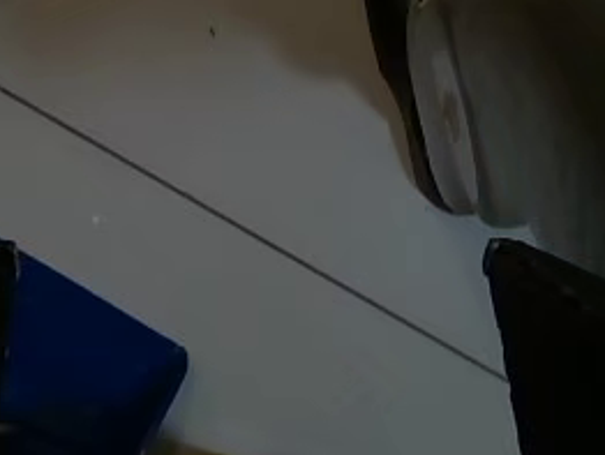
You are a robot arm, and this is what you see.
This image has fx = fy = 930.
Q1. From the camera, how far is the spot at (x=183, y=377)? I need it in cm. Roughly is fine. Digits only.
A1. 65

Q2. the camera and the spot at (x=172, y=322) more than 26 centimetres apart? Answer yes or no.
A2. yes

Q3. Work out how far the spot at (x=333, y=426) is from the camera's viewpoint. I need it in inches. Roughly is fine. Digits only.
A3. 27

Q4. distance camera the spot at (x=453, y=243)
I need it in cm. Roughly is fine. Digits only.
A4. 64

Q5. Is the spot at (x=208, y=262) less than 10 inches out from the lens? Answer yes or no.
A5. no

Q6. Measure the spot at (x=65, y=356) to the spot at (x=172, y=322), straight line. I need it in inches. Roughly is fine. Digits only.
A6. 3

